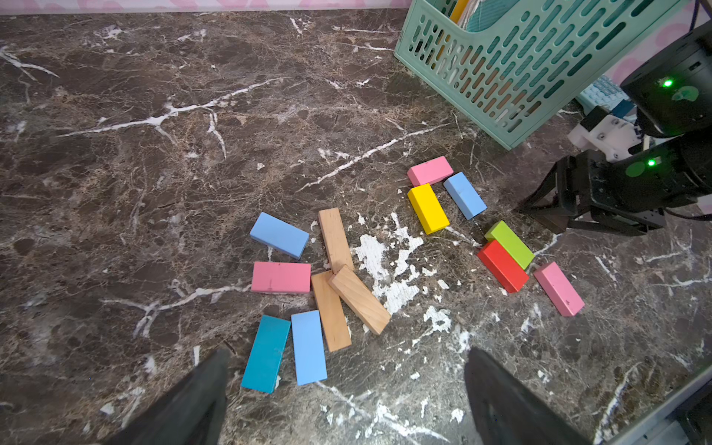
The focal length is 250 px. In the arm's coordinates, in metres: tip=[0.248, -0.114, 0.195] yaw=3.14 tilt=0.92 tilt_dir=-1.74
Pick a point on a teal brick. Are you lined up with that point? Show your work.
Teal brick: at (266, 352)
Where the gripper would land if lowered straight down: (311, 351)
Offset right in the picture ≈ -0.042 m
Offset up in the picture ≈ 0.000 m
Picture right, in the arm's axes = (cos(yaw), sin(yaw)) = (cos(3.14), sin(3.14)) = (-1.000, 0.002)
Picture up, in the arm's axes = (-sin(yaw), cos(yaw)) = (-0.002, -1.000)
Move = offset right × picture right + offset up × picture up = -0.042 × (-1.000, 0.002) + 0.000 × (-0.002, -1.000) = (0.042, 0.000) m
Goal = tip + move = (0.248, -0.114) + (0.042, 0.000) = (0.290, -0.114) m
Distance to move = √(0.042² + 0.000²) = 0.042 m
Lined up (within 0.02 m)? 0.042 ≥ 0.02, so no
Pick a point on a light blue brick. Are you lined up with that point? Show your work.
Light blue brick: at (308, 346)
Where the gripper would land if lowered straight down: (311, 351)
Offset right in the picture ≈ -0.002 m
Offset up in the picture ≈ 0.004 m
Picture right, in the arm's axes = (cos(yaw), sin(yaw)) = (cos(3.14), sin(3.14)) = (-1.000, 0.002)
Picture up, in the arm's axes = (-sin(yaw), cos(yaw)) = (-0.002, -1.000)
Move = offset right × picture right + offset up × picture up = -0.002 × (-1.000, 0.002) + 0.004 × (-0.002, -1.000) = (0.002, -0.004) m
Goal = tip + move = (0.248, -0.114) + (0.002, -0.004) = (0.250, -0.118) m
Distance to move = √(0.002² + (-0.004)²) = 0.004 m
Lined up (within 0.02 m)? 0.004 < 0.02, so yes
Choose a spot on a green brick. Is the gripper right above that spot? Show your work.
Green brick: at (509, 244)
Where the gripper would land if lowered straight down: (311, 351)
Offset right in the picture ≈ 0.255 m
Offset up in the picture ≈ 0.117 m
Picture right, in the arm's axes = (cos(yaw), sin(yaw)) = (cos(3.14), sin(3.14)) = (-1.000, 0.002)
Picture up, in the arm's axes = (-sin(yaw), cos(yaw)) = (-0.002, -1.000)
Move = offset right × picture right + offset up × picture up = 0.255 × (-1.000, 0.002) + 0.117 × (-0.002, -1.000) = (-0.255, -0.116) m
Goal = tip + move = (0.248, -0.114) + (-0.255, -0.116) = (-0.007, -0.230) m
Distance to move = √((-0.255)² + (-0.116)²) = 0.280 m
Lined up (within 0.02 m)? 0.280 ≥ 0.02, so no
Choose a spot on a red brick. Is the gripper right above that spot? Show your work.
Red brick: at (501, 266)
Where the gripper would land if lowered straight down: (311, 351)
Offset right in the picture ≈ 0.235 m
Offset up in the picture ≈ 0.089 m
Picture right, in the arm's axes = (cos(yaw), sin(yaw)) = (cos(3.14), sin(3.14)) = (-1.000, 0.002)
Picture up, in the arm's axes = (-sin(yaw), cos(yaw)) = (-0.002, -1.000)
Move = offset right × picture right + offset up × picture up = 0.235 × (-1.000, 0.002) + 0.089 × (-0.002, -1.000) = (-0.235, -0.089) m
Goal = tip + move = (0.248, -0.114) + (-0.235, -0.089) = (0.013, -0.203) m
Distance to move = √((-0.235)² + (-0.089)²) = 0.251 m
Lined up (within 0.02 m)? 0.251 ≥ 0.02, so no
